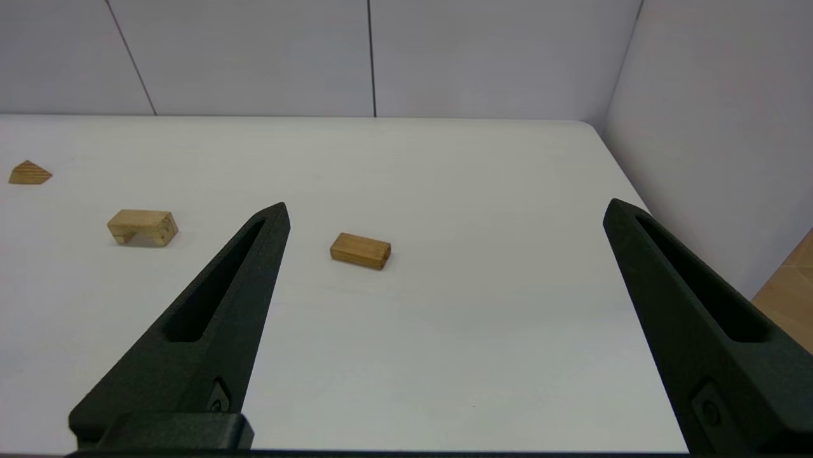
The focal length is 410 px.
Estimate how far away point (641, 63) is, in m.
0.55
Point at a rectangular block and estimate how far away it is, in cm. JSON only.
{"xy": [359, 250], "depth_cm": 40.6}
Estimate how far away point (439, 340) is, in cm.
33.7
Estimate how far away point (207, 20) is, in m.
0.59
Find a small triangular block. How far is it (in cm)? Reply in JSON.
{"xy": [29, 173], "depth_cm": 53.3}
